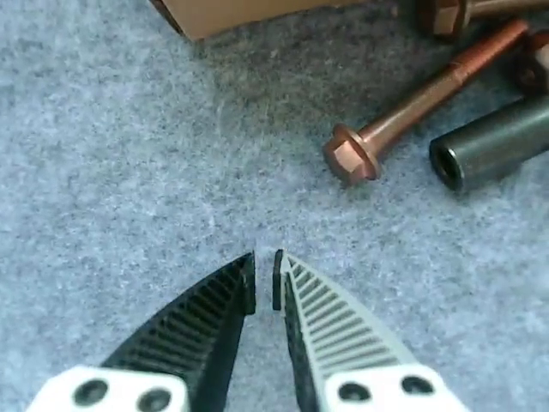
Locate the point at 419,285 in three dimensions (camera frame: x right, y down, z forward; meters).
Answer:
(0.046, 0.026, 0.125)

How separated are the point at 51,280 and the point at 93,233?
0.071ft

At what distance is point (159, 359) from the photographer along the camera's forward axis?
0.083 m

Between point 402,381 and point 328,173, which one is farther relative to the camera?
point 328,173

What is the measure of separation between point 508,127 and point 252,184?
0.077 meters

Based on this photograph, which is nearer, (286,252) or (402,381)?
(402,381)

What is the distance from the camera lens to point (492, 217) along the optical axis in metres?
0.124

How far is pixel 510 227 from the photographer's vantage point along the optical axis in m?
0.123

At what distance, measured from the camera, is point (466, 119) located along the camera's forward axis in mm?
125

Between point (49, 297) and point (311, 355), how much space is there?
0.096 meters

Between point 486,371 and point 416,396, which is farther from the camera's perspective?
point 486,371

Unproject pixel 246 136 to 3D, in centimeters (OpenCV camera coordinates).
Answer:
(-0.9, -2.3, 12.8)

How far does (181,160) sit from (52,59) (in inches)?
2.24

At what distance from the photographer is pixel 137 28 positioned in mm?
131

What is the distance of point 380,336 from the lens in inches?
3.57

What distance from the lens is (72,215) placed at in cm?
13.2

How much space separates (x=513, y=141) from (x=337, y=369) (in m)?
0.080

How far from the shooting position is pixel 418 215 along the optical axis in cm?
12.5

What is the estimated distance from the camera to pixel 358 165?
112 mm

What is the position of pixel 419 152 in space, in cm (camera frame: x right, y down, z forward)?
(4.6, -1.7, 12.5)

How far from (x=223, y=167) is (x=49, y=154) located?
6.0 centimetres
